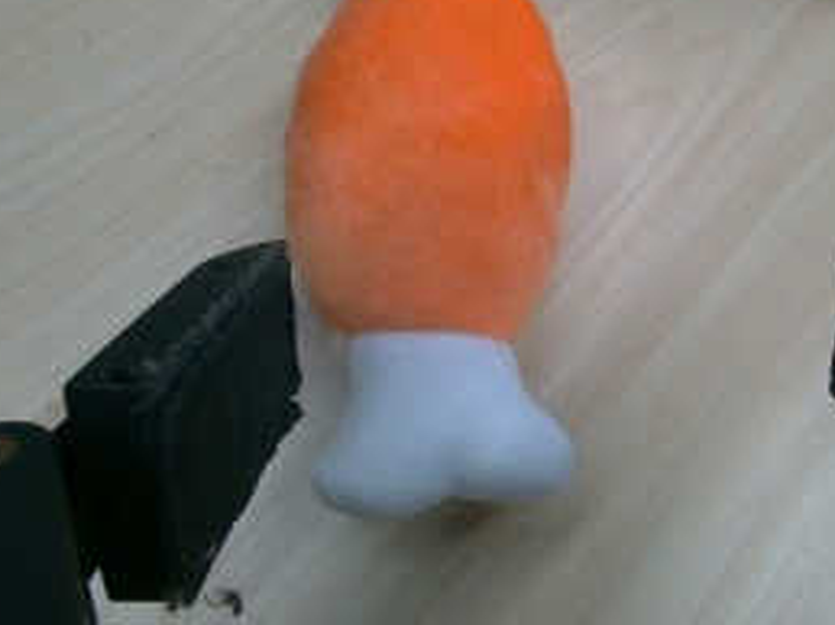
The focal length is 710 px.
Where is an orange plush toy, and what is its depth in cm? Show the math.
Position in the image: (432, 124)
Edges: (286, 206), (561, 204)
Size in the image = √((561 - 286)² + (206 - 204)²) = 275 px
Actual size ≈ 6.6 cm
Distance = focal length × actual size / size in the image = 710 × 6.6 / 275 = 17.0 cm
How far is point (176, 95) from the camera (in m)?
0.227
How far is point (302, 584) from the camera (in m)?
0.160
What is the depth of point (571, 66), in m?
0.238
